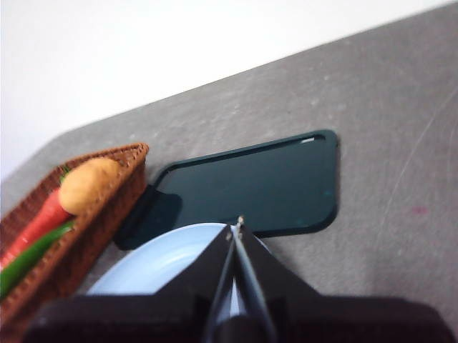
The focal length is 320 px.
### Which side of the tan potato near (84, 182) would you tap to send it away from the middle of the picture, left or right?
Right

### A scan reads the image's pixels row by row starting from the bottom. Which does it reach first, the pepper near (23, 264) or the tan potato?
The pepper

